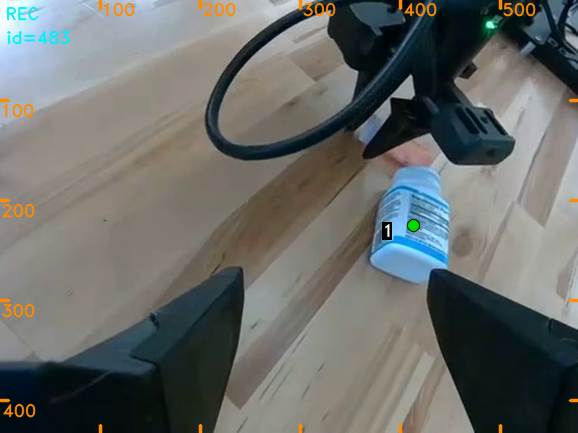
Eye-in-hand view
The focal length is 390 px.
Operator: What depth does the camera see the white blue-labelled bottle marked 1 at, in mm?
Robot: 275 millimetres
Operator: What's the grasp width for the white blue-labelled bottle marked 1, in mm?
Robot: 54 millimetres
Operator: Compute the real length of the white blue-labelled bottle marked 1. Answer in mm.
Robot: 90 millimetres
